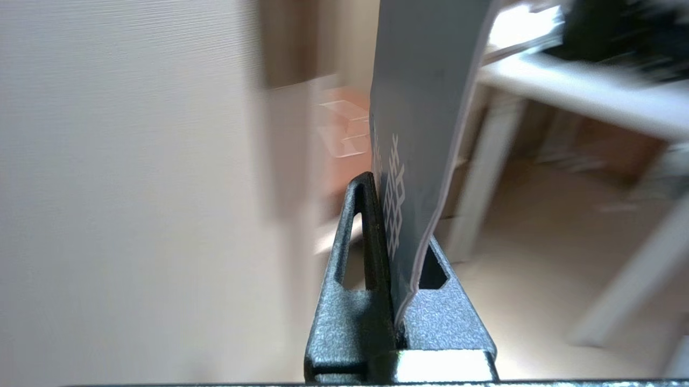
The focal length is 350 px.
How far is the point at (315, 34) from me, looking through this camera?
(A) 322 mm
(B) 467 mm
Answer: (A) 322 mm
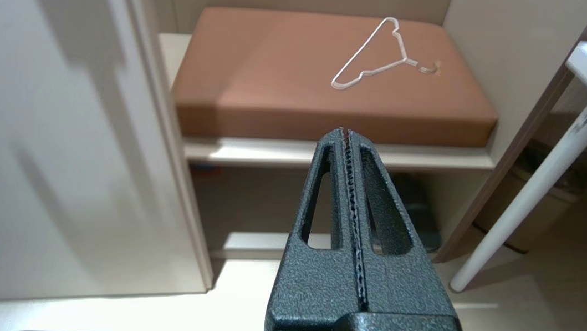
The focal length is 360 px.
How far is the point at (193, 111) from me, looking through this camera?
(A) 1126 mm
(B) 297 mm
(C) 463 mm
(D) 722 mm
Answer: (D) 722 mm
